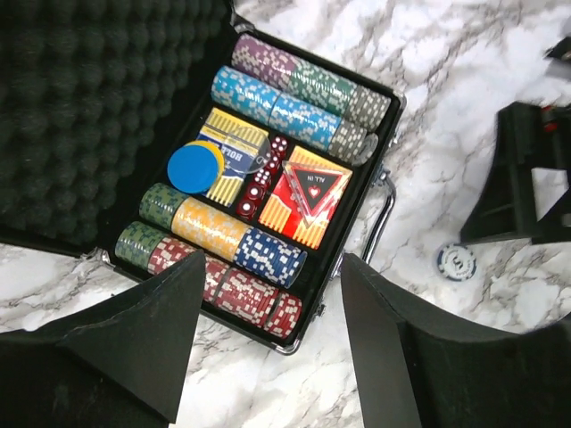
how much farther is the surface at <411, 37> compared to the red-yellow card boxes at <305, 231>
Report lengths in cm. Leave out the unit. 8.6
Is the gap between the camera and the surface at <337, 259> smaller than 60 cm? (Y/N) Y.
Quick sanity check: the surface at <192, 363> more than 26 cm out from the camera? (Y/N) Y.
